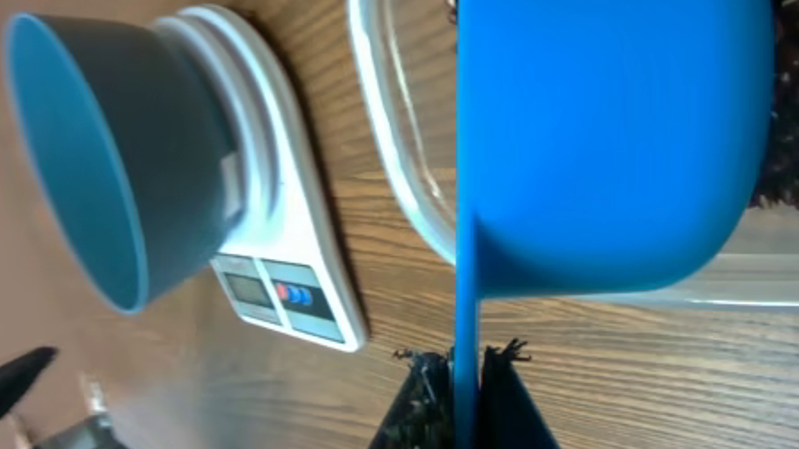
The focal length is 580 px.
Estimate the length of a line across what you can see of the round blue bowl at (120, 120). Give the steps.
Actual span ≈ 13.7 cm
Edges: (71, 19), (189, 274)
Apparent span = √((189 − 71)² + (274 − 19)²) = 281 px
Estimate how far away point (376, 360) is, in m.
0.362
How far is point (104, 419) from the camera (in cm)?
101.8
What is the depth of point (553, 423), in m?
0.275
